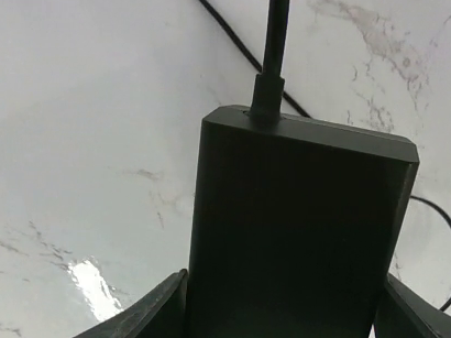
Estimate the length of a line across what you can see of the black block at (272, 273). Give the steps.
Physical span ≈ 5.7 cm
Edges: (191, 254), (378, 299)
Span in the image = sqrt((378 - 191)^2 + (299 - 254)^2) = 192 px
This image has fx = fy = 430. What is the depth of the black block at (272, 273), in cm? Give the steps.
Distance from the camera = focal length * physical span / span in the image = 430 * 5.7 / 192 = 12.8 cm
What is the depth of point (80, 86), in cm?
19.6
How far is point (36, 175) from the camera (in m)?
0.200
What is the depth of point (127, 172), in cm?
20.7
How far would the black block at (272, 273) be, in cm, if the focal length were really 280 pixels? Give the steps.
Distance from the camera = focal length * physical span / span in the image = 280 * 5.7 / 192 = 8.3 cm
